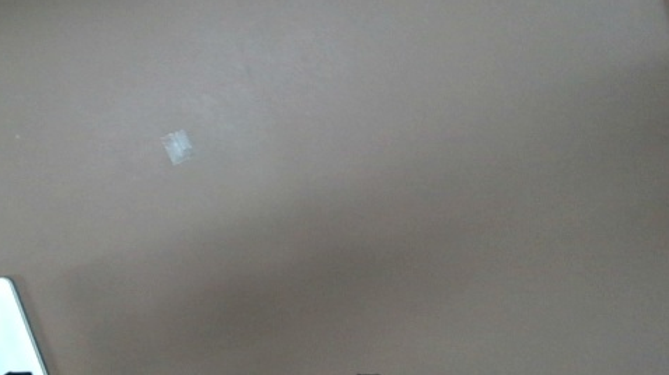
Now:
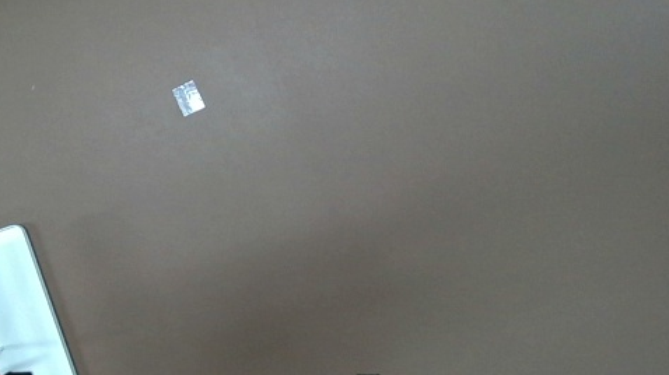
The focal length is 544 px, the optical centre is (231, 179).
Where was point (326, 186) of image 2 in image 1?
[319, 234]
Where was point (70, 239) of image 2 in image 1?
[58, 291]
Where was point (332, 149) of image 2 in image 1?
[324, 196]
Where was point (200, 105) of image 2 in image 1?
[190, 153]
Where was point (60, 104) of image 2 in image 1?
[46, 152]
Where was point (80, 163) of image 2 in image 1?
[67, 213]
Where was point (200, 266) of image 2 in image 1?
[192, 316]
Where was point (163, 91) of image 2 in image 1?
[151, 139]
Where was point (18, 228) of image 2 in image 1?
[5, 281]
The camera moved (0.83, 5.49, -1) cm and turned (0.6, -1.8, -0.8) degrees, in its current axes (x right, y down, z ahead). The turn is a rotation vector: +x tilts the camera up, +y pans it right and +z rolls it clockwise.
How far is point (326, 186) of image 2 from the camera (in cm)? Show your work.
Match in image 1: (319, 234)
Lens distortion: small
Without the rotation = (319, 234) rotated by (-0.6, 1.8, 0.8) degrees = (336, 241)
Disparity in y = 241 − 186 = 55 px
Pixels from centre = 241 − 179 = 62 px
Depth = (focal length × move down − pixels from centre × move ahead) ÷ disparity = (544 × 5.49 − 62 × (-1)) ÷ 55 = (2986.56 − (-62)) ÷ 55 = 3048.56 ÷ 55 = 55.4 cm
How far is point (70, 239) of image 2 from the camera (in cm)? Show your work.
Match in image 1: (58, 291)
Lens distortion: small
Without the rotation = (58, 291) rotated by (-0.6, 1.8, 0.8) degrees = (75, 294)
Disparity in y = 294 − 239 = 55 px
Pixels from centre = 294 − 179 = 115 px
Depth = (focal length × move down − pixels from centre × move ahead) ÷ disparity = (544 × 5.49 − 115 × (-1)) ÷ 55 = (2986.56 − (-115)) ÷ 55 = 3101.56 ÷ 55 = 56.4 cm
